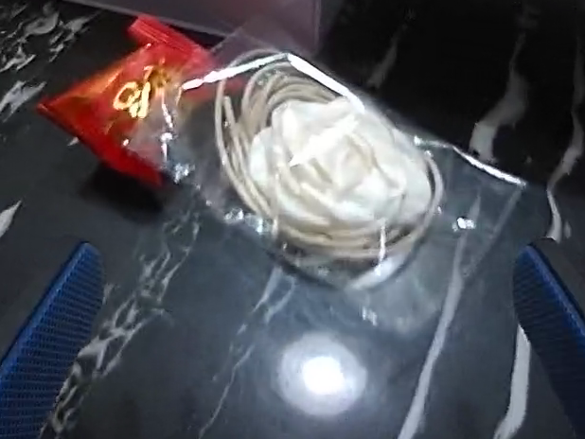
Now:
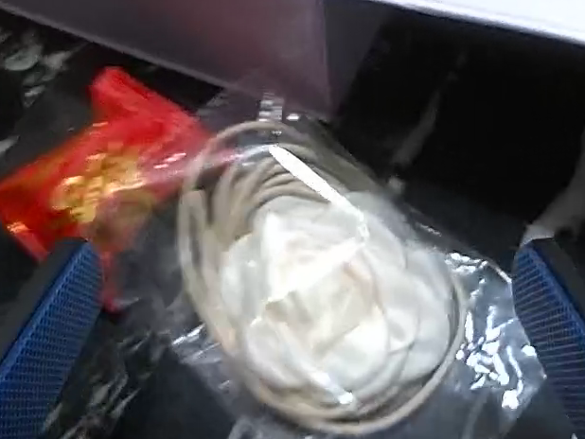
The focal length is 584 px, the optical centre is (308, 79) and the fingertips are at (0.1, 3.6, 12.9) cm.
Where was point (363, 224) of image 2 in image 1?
[356, 112]
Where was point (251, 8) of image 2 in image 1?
out of view
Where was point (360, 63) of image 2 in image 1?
[333, 19]
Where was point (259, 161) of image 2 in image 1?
[272, 75]
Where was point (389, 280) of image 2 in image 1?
[381, 150]
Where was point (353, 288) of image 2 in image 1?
[355, 154]
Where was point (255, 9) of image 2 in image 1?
out of view
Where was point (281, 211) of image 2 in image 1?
[294, 107]
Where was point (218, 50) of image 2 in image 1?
[223, 4]
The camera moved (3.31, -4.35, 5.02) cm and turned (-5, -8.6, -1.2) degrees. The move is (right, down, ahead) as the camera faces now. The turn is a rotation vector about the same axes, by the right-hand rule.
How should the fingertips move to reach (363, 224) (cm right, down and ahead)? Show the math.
Match in image 1: (356, 112)
Lens distortion: small
Without the rotation = (356, 112) rotated by (5, 8.6, 1.2) degrees = (446, 63)
Shift in y = 63 - 224 = -161 px
Pixels from centre = 63 - 79 = -16 px
Depth = (focal length · move down - pixels from centre · move ahead) / shift = (584 · (-4.35) - (-16) · 5.02) / (-161) = (-2540.4 - (-80.32)) / (-161) = -2460.08 / (-161) = 15.3 cm
Right of the camera = (x - centre x) · depth / focal length = (363 - 308) · 15.3 / 584 = 1.4 cm
Down from the camera = (y - centre y) · depth / focal length = (224 - 79) · 15.3 / 584 = 3.8 cm
From the fingertips = (right, down, depth) - fingertips = (1.4, 3.8, 15.3) - (0.1, 3.6, 12.9) = (1.3, 0.2, 2.4) cm
Between the fingers? no
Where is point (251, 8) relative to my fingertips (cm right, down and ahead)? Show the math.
Match in image 1: out of view, so can't triangulate
Estimated depth ≈ 16.3 cm
Right of the camera = (x - centre x) · depth / focal length = (251 - 308) · 16.3 / 584 = -1.6 cm
Down from the camera = (y - centre y) · depth / focal length = (8 - 79) · 16.3 / 584 = -2.0 cm
From the fingertips = (right, down, depth) - fingertips = (-1.6, -2.0, 16.3) - (0.1, 3.6, 12.9) = (-1.7, -5.6, 3.4) cm
Between the fingers? no
